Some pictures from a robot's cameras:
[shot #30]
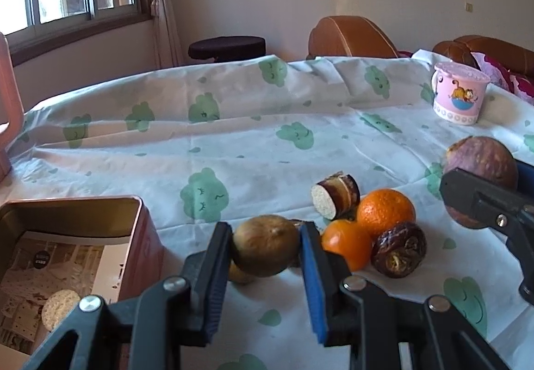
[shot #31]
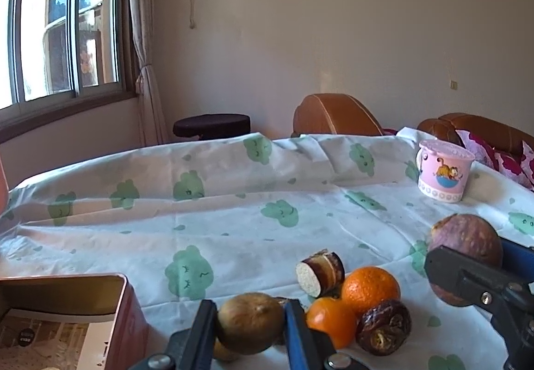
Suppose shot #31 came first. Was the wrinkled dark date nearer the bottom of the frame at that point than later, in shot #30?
yes
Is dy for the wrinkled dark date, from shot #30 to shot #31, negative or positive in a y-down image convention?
positive
